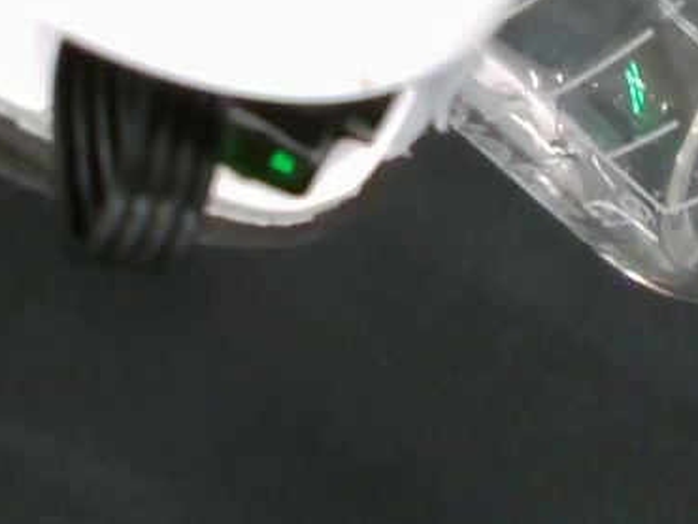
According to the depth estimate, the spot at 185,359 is 23.7 cm from the camera.
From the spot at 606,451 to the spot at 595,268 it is 4.1 cm.
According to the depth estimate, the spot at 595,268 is 26.4 cm from the camera.
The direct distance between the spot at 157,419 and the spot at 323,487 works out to 3.7 cm.
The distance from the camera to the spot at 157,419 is 23.4 cm.
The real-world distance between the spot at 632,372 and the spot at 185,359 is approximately 10.1 cm.
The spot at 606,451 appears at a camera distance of 25.7 cm.
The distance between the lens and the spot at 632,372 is 26.2 cm.
